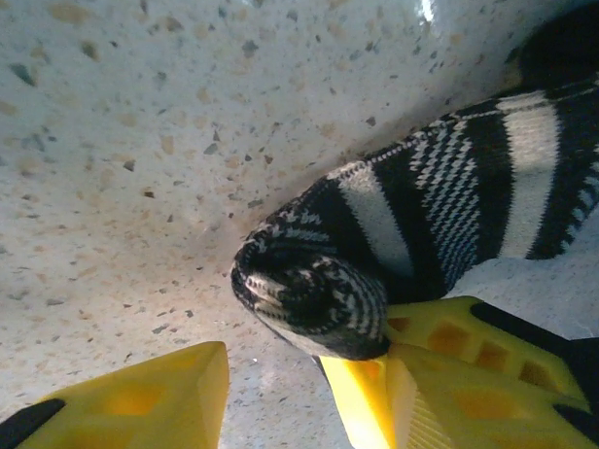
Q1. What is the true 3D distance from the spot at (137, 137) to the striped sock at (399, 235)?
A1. 74 millimetres

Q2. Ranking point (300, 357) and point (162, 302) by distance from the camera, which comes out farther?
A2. point (300, 357)

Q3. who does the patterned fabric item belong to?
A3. can't tell from the photo

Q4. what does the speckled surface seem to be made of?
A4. it looks like terrazzo or some similar speckled stone.

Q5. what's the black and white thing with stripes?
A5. a knitted sock

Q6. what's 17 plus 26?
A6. 43

